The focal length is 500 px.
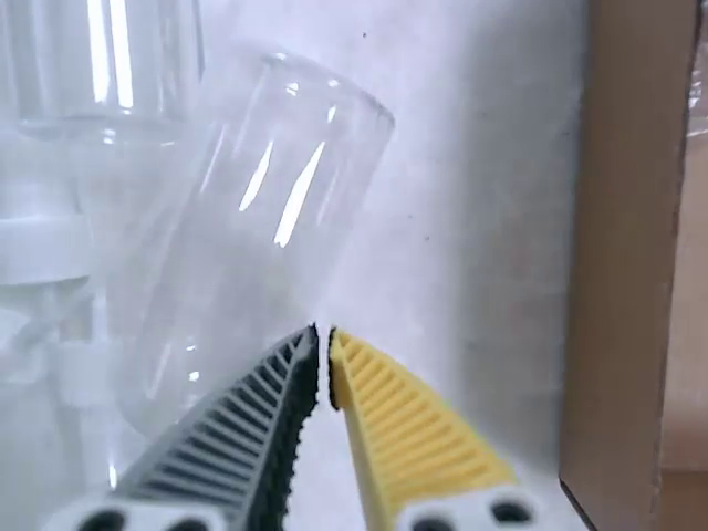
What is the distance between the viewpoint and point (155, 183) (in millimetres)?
145

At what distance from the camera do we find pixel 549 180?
14.5cm

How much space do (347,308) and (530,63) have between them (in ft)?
0.286

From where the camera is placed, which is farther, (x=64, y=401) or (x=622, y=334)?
(x=64, y=401)

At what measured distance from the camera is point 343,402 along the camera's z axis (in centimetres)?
12.7

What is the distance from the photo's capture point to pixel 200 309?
150 millimetres

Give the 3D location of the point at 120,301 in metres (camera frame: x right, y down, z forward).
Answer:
(-0.070, 0.010, 0.148)

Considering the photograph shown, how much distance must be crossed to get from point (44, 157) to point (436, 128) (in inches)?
4.40

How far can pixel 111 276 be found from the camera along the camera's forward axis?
0.147 metres

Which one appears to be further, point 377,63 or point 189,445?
point 377,63

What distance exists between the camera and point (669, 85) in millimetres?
101

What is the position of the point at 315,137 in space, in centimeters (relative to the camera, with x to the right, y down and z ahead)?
(-1.1, -3.7, 14.3)

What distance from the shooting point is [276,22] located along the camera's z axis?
141 mm

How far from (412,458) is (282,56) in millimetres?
110

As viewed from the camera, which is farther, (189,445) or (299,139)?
(299,139)

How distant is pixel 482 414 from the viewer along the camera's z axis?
15.1 cm

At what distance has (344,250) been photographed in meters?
0.147

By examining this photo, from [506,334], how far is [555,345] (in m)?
0.015

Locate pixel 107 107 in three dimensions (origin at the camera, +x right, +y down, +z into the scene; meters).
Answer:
(-0.069, -0.044, 0.141)

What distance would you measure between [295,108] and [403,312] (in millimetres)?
66

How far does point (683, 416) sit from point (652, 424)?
0.195 feet
